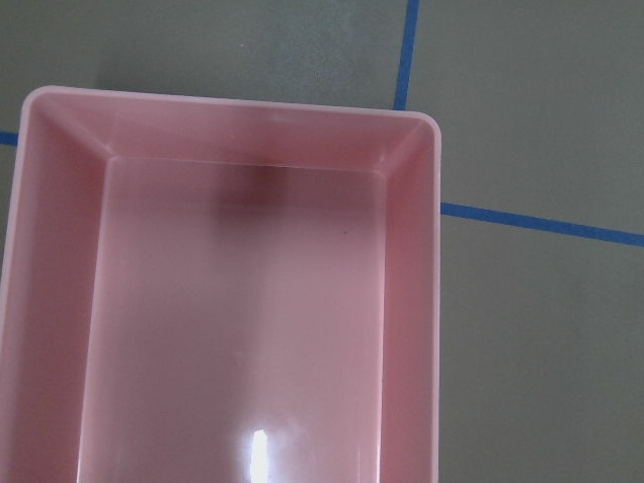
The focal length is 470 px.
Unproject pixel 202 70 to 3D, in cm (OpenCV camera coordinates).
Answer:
(-9.8, -14.0, 38.2)

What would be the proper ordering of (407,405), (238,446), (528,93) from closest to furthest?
1. (407,405)
2. (238,446)
3. (528,93)

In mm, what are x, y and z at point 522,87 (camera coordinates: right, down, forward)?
(174, -133, 404)

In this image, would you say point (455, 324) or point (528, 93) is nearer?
point (455, 324)

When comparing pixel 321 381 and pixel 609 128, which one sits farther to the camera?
pixel 609 128

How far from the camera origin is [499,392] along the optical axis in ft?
1.223

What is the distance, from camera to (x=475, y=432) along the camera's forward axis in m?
0.367

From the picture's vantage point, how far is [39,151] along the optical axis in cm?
27.8

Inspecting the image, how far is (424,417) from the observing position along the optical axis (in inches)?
10.90

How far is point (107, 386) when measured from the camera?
1.130 feet

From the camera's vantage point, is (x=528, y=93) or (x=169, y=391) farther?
(x=528, y=93)

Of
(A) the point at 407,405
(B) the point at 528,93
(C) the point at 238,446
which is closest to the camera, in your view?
(A) the point at 407,405

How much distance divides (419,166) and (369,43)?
5.91 inches

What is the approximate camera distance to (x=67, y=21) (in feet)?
1.238

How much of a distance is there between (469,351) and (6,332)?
315 mm

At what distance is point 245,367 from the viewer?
354mm

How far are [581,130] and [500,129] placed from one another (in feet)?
0.240

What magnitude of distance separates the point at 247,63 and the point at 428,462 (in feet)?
1.056

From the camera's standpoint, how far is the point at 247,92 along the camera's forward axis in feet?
1.255

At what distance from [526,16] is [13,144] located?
0.440 metres

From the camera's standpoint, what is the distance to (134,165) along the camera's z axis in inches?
14.29

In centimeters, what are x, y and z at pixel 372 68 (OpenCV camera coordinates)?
(4.2, -14.6, 39.4)

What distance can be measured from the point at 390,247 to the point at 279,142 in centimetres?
11.6
